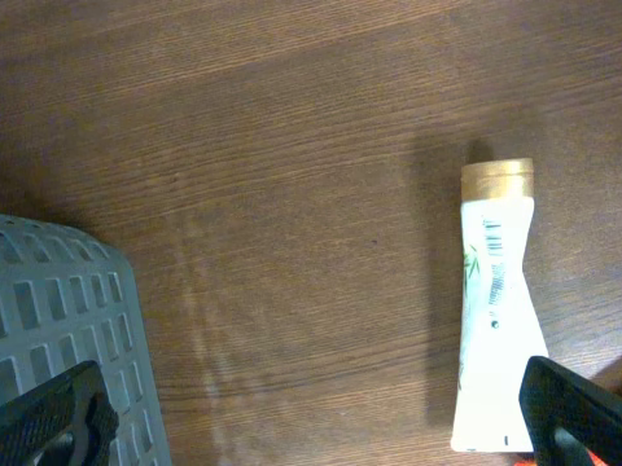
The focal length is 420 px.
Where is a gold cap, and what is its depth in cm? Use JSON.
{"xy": [500, 179], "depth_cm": 29.1}
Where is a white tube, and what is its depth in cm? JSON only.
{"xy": [503, 338], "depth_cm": 29.7}
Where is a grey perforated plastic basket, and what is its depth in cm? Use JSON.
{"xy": [20, 299], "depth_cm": 21.4}
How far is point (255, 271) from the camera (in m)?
0.35
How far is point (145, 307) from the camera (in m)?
0.36
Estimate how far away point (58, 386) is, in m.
0.08
